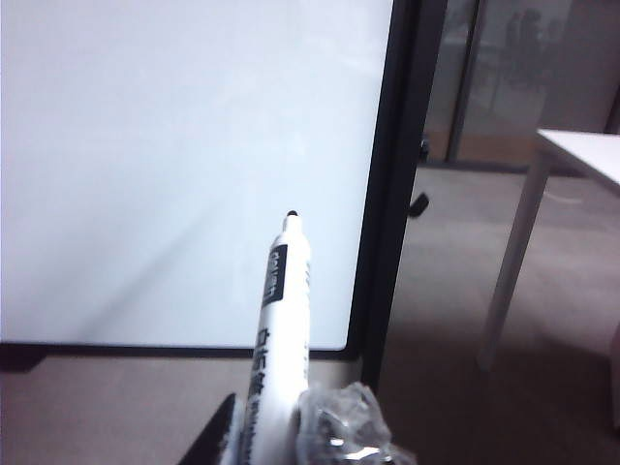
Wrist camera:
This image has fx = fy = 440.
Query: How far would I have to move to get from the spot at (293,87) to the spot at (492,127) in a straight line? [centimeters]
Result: Approximately 294.6 cm.
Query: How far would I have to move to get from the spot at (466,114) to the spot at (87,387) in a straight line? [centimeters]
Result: Approximately 282.7 cm.
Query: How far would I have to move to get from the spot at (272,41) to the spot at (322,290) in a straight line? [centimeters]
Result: Approximately 23.6 cm.
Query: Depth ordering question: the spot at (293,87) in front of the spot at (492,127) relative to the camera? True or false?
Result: True.
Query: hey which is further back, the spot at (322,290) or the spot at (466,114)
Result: The spot at (466,114).
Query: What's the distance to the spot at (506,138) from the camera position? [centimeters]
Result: Approximately 301.7 cm.
